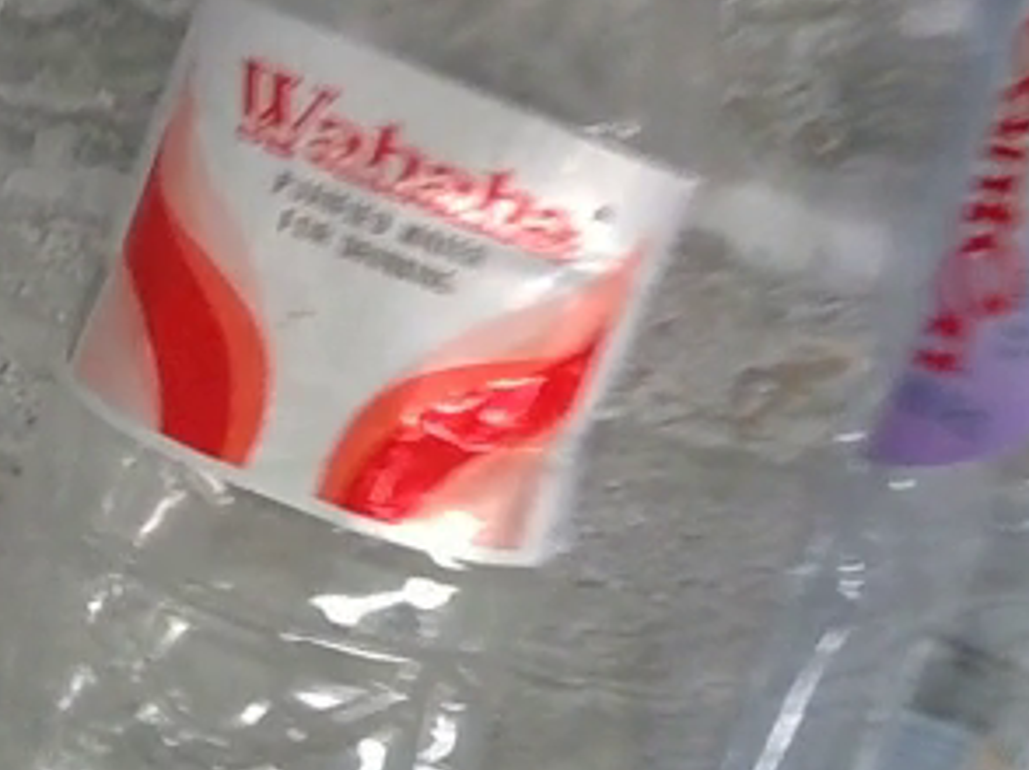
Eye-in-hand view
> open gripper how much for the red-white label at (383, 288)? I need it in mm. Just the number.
55
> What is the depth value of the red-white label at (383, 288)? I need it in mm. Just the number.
143
